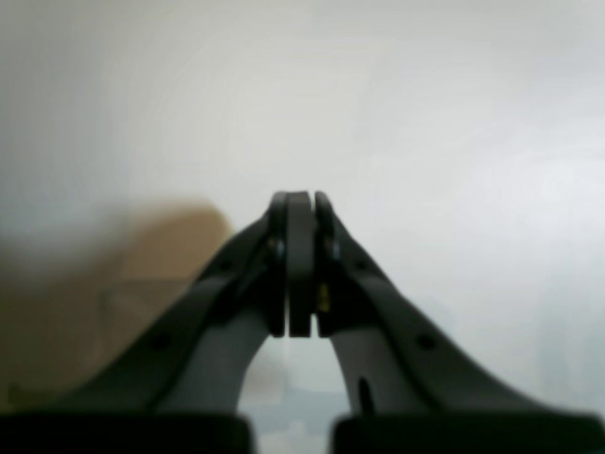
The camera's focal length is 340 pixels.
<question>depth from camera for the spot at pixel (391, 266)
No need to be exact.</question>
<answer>17 cm.</answer>
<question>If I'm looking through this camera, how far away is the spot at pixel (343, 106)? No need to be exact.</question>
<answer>17 cm.</answer>
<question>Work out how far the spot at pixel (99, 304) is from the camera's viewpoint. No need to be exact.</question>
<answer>19 cm.</answer>
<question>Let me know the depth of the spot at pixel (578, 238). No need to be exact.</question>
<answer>16 cm.</answer>
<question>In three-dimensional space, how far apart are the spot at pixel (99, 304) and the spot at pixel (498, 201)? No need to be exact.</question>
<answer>21 cm.</answer>
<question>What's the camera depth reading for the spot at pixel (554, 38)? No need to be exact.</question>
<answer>16 cm.</answer>
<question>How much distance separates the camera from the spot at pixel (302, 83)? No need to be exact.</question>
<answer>17 cm.</answer>
